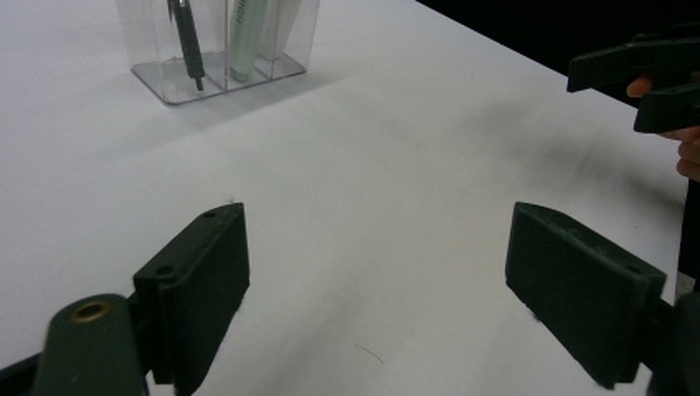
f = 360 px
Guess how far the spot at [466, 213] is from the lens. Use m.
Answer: about 0.233 meters
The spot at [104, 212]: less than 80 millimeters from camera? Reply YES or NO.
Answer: NO
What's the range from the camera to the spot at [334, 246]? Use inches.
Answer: about 7.5 inches
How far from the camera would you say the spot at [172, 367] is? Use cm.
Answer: about 6.6 centimeters
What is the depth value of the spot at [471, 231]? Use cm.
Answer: about 22.3 centimeters
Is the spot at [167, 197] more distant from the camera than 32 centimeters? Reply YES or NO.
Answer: NO
